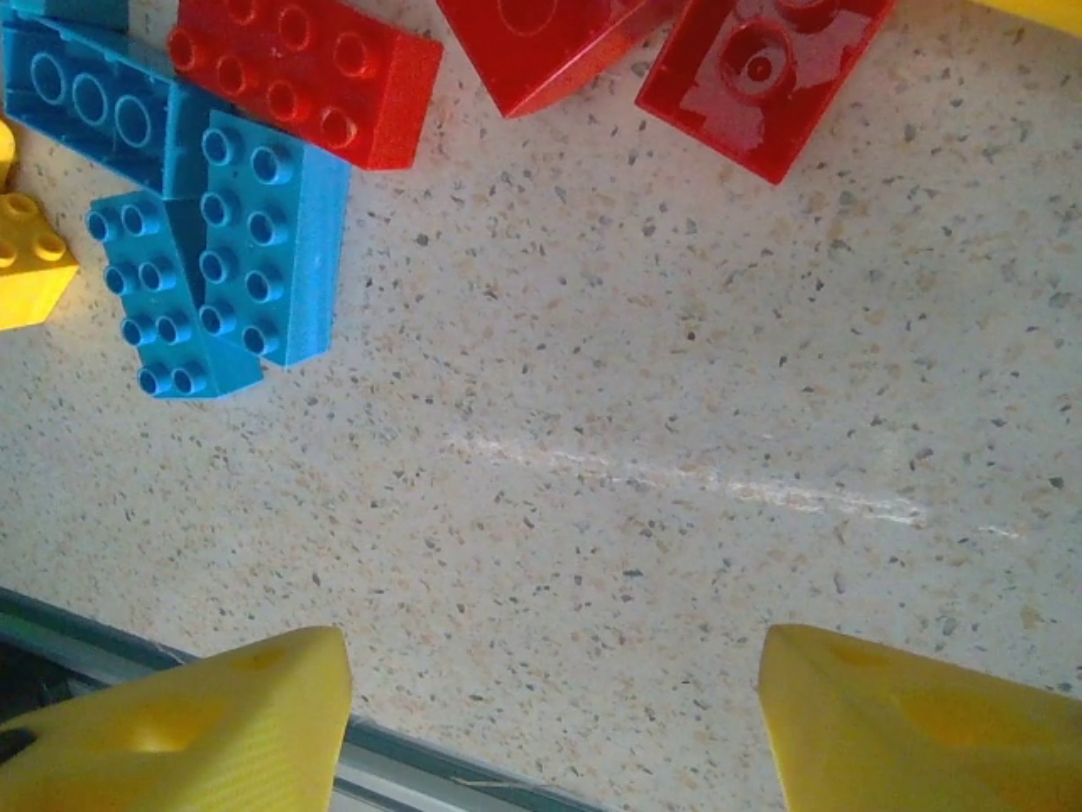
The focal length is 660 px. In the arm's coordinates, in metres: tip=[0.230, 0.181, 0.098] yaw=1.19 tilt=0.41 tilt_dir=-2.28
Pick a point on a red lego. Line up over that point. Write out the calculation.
Red lego: pixel (749, 71)
Where the gripper would land: (683, 440)
Gap right in the image ≈ 0.014 m
Gap up in the image ≈ 0.082 m
Image right, in the arm's axes = (cos(yaw), sin(yaw)) = (cos(1.19), sin(1.19)) = (0.372, 0.928)
Image up, in the arm's axes = (-sin(yaw), cos(yaw)) = (-0.928, 0.372)
Move = gap right * image right + gap up * image up = 0.014 * (0.372, 0.928) + 0.082 * (-0.928, 0.372) = (-0.071, 0.043) m
Target = tip + move = (0.230, 0.181) + (-0.071, 0.043) = (0.159, 0.224) m
Distance to move = sqrt((-0.071)^2 + 0.043^2) = 0.083 m
Lined up to begin with (within 0.02 m)? 0.083 >= 0.02, so no
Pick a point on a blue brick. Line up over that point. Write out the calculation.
Blue brick: pixel (153, 235)
Where the gripper would land: (683, 440)
Gap right in the image ≈ -0.153 m
Gap up in the image ≈ 0.051 m
Image right, in the arm's axes = (cos(yaw), sin(yaw)) = (cos(1.19), sin(1.19)) = (0.372, 0.928)
Image up, in the arm's axes = (-sin(yaw), cos(yaw)) = (-0.928, 0.372)
Move = gap right * image right + gap up * image up = -0.153 * (0.372, 0.928) + 0.051 * (-0.928, 0.372) = (-0.104, -0.123) m
Target = tip + move = (0.230, 0.181) + (-0.104, -0.123) = (0.126, 0.058) m
Distance to move = sqrt((-0.104)^2 + (-0.123)^2) = 0.161 m
Lined up to begin with (within 0.02 m)? 0.161 >= 0.02, so no
